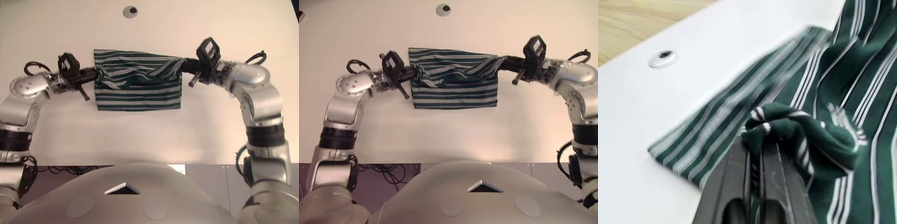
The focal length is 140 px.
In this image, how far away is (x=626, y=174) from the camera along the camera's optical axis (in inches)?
6.11

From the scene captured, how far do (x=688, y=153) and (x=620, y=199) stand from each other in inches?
3.11

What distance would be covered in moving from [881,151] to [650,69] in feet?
1.18

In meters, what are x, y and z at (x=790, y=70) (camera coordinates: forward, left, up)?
(0.209, -0.058, 0.075)

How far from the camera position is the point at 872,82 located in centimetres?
17.2

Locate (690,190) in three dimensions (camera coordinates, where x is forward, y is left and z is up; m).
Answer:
(0.141, 0.059, -0.070)

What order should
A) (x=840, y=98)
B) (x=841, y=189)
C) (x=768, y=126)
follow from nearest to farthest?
(x=768, y=126), (x=841, y=189), (x=840, y=98)

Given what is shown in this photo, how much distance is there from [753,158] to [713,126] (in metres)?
0.11

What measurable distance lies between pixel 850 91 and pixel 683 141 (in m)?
0.21

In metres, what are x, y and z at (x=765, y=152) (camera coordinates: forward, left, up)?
(0.067, -0.007, -0.015)

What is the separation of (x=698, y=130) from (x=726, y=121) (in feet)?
0.11

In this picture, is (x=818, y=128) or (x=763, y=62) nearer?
(x=818, y=128)

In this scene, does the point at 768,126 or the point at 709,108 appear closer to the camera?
the point at 768,126

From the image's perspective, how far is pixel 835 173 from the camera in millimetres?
84

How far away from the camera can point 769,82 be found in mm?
200

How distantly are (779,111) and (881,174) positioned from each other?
123mm

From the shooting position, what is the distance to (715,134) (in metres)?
0.17

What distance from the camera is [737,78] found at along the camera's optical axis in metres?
0.22

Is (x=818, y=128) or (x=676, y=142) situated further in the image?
(x=676, y=142)

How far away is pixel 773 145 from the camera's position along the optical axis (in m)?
0.07

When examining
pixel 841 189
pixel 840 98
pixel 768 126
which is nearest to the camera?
pixel 768 126

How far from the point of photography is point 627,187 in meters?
0.15

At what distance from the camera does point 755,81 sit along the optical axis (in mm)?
211
